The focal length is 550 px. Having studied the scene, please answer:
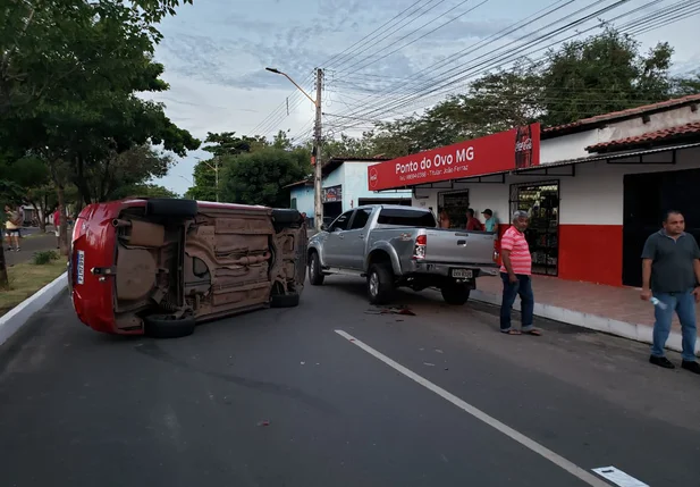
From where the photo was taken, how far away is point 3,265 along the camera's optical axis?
36.2 feet

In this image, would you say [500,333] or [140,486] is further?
[500,333]

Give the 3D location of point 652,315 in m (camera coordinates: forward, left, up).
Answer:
(8.38, -4.66, -1.10)

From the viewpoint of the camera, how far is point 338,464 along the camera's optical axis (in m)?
3.52

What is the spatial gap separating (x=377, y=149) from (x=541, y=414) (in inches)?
1677

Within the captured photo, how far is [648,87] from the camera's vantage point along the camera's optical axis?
25828 millimetres

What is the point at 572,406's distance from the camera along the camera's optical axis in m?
4.72

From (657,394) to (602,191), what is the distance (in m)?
7.85

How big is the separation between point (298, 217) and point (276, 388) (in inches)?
185

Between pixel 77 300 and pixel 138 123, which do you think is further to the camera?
pixel 138 123

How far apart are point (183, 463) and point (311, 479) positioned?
0.87 meters

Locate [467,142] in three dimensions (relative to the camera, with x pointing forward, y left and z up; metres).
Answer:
(14.48, -3.13, 2.68)

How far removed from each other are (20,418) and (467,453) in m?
3.46

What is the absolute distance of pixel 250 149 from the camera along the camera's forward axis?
2581 inches

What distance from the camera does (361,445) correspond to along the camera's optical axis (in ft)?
12.5

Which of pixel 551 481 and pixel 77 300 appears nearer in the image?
pixel 551 481

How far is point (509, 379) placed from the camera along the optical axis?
5.48m

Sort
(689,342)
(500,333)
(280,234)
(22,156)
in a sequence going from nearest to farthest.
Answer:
(689,342)
(500,333)
(280,234)
(22,156)

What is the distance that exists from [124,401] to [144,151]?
27371 millimetres

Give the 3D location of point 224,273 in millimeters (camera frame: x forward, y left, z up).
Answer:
(8039, 1856, -435)

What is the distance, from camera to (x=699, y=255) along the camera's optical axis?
5.91 m

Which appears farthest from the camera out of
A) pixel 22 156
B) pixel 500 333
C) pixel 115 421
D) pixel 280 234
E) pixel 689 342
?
pixel 22 156

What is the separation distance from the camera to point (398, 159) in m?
18.9
